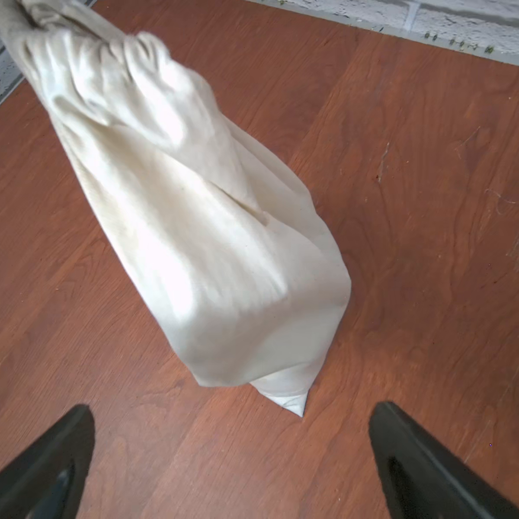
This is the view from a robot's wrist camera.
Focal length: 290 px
Input: Robot self-check: advance 0.76 in in gripper direction; still short of the cream cloth sack seen at <219, 235>?
Options: Yes | No
Output: Yes
Input: How much should the hand move in the plane at right angles to the fingers to point right at the cream cloth sack seen at <219, 235>?
Options: left: 0.3 in / down: 1.9 in | left: 0.3 in / up: 1.9 in
Output: left: 0.3 in / up: 1.9 in
